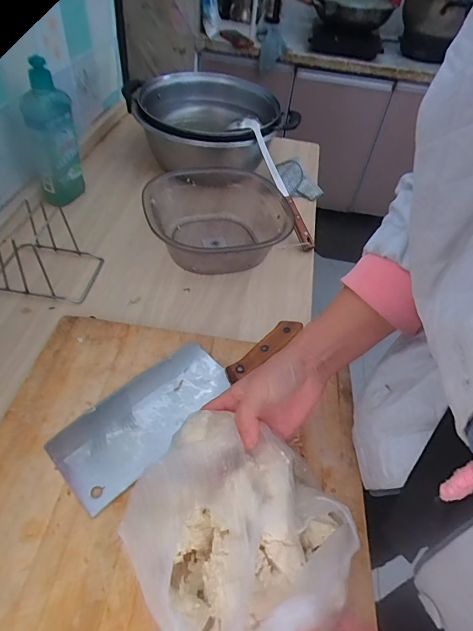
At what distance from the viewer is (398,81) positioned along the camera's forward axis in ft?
4.78

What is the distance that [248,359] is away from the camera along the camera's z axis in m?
0.44

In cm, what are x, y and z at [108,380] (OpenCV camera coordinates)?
(-14.1, 7.2, 42.8)

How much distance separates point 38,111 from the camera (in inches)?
22.30

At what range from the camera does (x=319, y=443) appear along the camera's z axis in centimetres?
40.5

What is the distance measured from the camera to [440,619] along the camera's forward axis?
293 millimetres

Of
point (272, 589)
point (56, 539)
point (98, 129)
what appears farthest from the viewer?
point (98, 129)

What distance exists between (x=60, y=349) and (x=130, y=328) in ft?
0.27

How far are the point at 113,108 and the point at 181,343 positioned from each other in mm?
669

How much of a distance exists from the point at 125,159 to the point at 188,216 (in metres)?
0.26

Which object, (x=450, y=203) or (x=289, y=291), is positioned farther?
(x=289, y=291)

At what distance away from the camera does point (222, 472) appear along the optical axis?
1.007 ft

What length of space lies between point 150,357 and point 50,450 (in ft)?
0.45

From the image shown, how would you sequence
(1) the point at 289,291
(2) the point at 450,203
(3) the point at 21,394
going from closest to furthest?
(2) the point at 450,203
(3) the point at 21,394
(1) the point at 289,291

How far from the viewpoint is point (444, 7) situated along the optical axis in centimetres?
134.8

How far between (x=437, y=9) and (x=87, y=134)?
54.59 inches

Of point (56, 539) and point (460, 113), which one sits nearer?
point (460, 113)

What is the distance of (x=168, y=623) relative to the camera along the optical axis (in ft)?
0.72

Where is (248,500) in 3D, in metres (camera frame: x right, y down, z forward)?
(0.009, 0.142, 0.297)

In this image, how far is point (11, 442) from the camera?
1.241 feet

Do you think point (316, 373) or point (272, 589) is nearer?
point (272, 589)

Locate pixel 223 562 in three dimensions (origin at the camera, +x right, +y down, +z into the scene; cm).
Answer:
(-0.9, 17.9, 27.9)

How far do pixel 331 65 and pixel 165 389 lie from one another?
4.876 feet
